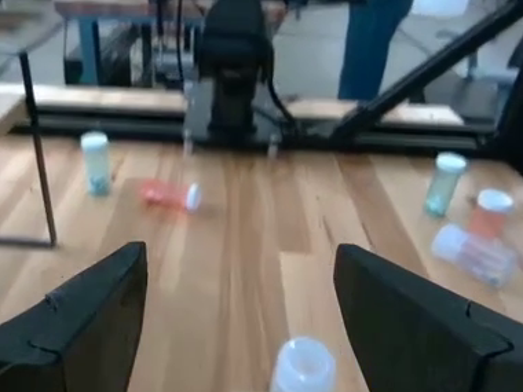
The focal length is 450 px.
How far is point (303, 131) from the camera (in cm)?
57.4
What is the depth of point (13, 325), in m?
0.07
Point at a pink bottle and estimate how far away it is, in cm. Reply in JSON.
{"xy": [161, 193], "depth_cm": 47.5}
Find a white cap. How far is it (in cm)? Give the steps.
Location: (306, 362)
Opposite edges: (276, 366), (335, 374)
Size in the image = √((335 - 276)² + (374 - 366)²) = 60 px
True size ≈ 3.1 cm
Distance = focal length × true size / size in the image = 450 × 3.1 / 60 = 23.2 cm
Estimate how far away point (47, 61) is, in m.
3.16
